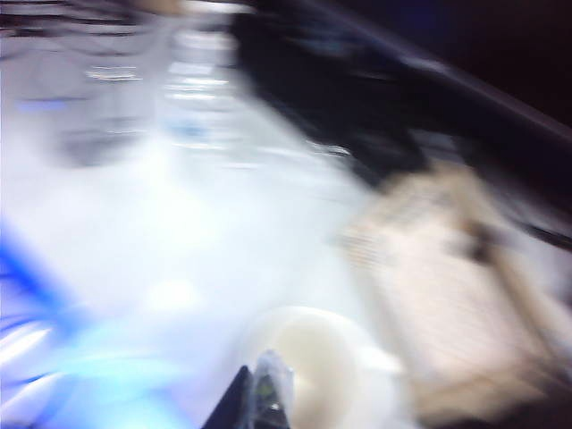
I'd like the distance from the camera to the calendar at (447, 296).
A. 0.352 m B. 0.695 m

A. 0.352 m

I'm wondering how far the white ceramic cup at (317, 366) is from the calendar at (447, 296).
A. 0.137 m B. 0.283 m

A. 0.137 m

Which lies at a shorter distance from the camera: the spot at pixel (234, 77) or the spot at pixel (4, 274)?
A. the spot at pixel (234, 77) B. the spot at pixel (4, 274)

B. the spot at pixel (4, 274)

